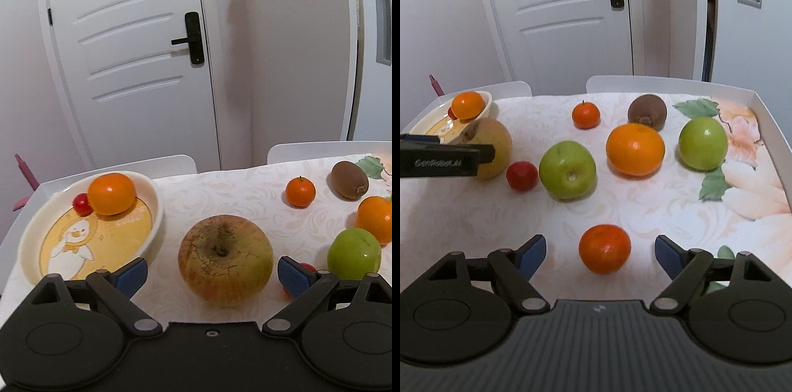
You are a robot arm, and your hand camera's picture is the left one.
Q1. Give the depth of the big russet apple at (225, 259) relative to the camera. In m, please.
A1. Approximately 0.145 metres.

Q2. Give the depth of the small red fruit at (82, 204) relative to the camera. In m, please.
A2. Approximately 0.262 metres.

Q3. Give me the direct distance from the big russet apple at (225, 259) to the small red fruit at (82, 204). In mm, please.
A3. That's roughly 219 millimetres.

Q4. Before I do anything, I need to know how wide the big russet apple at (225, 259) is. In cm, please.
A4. Probably around 6.5 centimetres.

